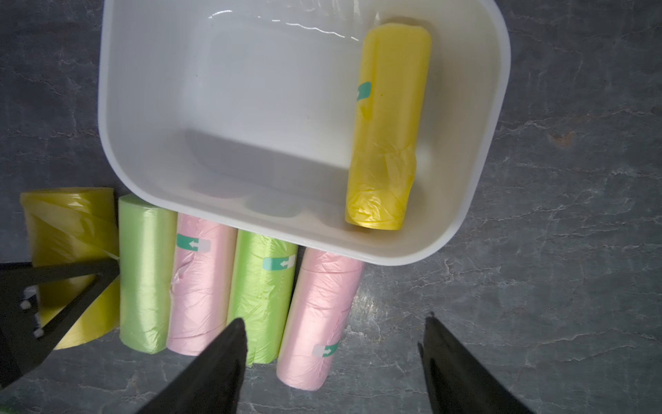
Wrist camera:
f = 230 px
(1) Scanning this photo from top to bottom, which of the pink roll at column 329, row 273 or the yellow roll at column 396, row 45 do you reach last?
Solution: the pink roll
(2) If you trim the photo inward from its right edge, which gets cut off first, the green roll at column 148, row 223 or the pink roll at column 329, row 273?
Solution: the pink roll
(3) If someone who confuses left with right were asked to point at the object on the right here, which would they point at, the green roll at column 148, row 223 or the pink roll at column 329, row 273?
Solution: the green roll
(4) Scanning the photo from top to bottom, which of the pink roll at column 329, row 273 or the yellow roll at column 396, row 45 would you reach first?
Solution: the yellow roll
